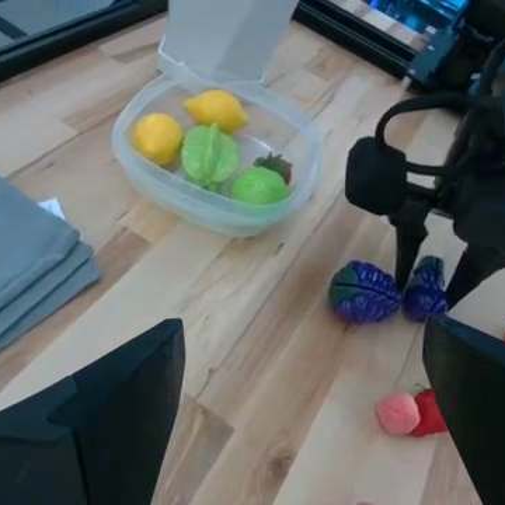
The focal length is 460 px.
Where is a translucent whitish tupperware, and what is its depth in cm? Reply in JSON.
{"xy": [278, 132], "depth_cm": 50.3}
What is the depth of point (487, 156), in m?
0.317
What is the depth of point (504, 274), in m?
0.476
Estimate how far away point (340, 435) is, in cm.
31.8
